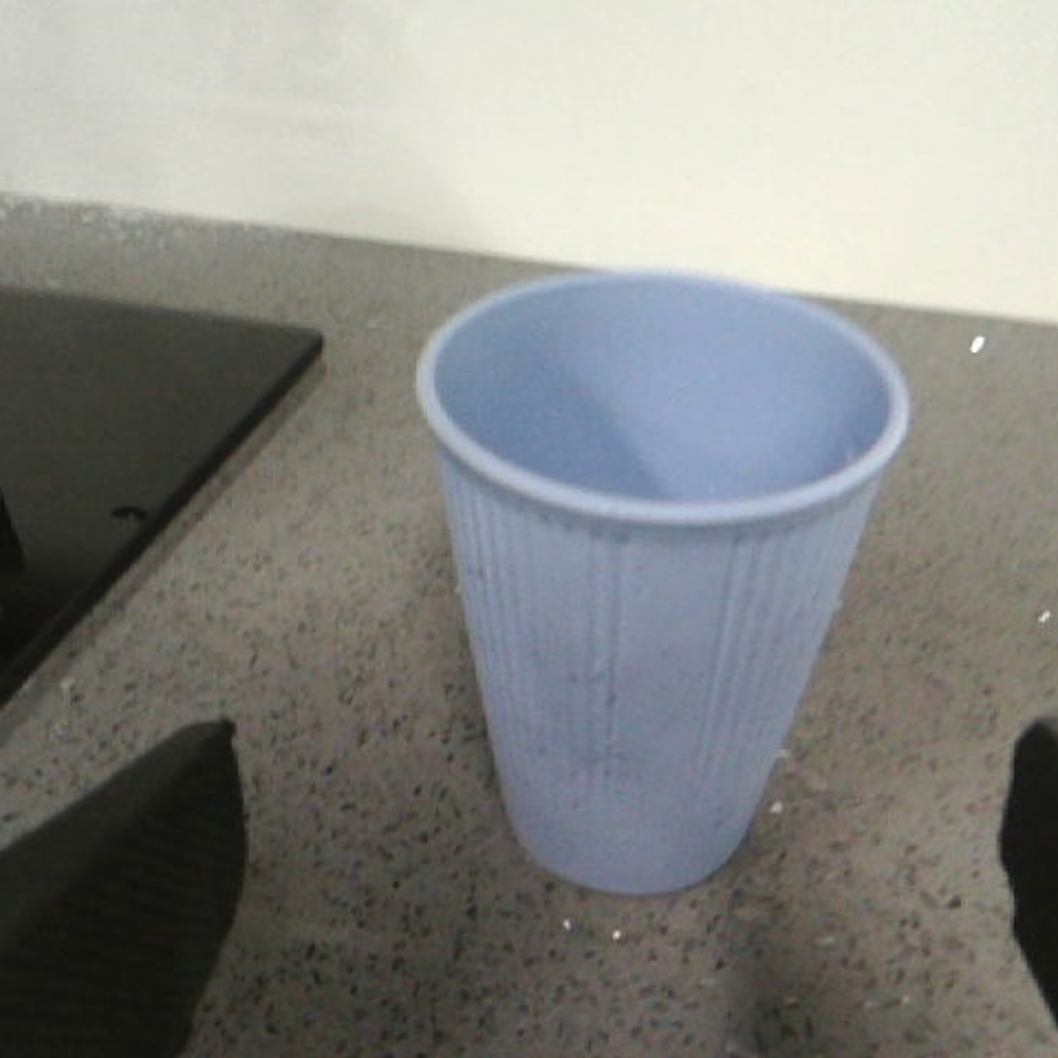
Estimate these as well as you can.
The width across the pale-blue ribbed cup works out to 7.0 cm.
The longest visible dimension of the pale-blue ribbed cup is 11.1 cm.
